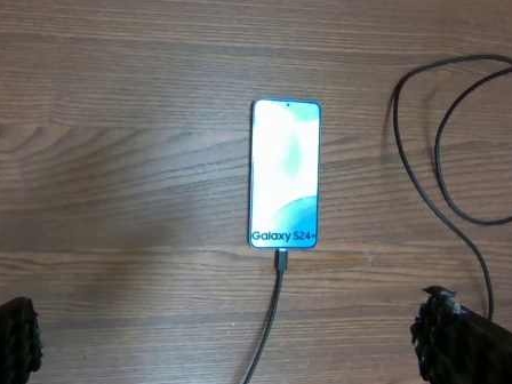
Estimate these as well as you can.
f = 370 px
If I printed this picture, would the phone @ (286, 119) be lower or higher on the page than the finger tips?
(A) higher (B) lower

A

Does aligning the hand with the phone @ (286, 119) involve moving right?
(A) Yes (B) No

A

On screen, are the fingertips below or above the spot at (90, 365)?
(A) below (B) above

B

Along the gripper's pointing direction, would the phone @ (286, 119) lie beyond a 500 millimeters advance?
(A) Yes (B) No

B

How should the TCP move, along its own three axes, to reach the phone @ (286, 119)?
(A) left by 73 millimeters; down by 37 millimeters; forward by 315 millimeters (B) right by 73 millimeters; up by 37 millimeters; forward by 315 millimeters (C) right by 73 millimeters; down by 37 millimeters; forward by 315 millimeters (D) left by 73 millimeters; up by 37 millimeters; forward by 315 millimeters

C

